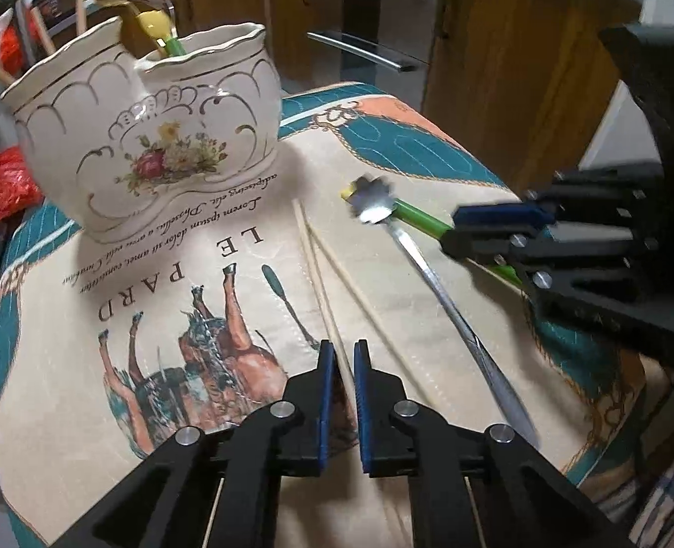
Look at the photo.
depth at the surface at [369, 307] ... 5.6 in
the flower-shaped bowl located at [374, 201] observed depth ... 7.0 in
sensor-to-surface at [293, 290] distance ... 5.8 in
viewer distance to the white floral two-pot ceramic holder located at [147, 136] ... 5.1 in
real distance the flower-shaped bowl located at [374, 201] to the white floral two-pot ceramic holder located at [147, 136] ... 5.4 in
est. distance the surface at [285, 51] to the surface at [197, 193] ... 52.9 in
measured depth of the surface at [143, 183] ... 5.9 in
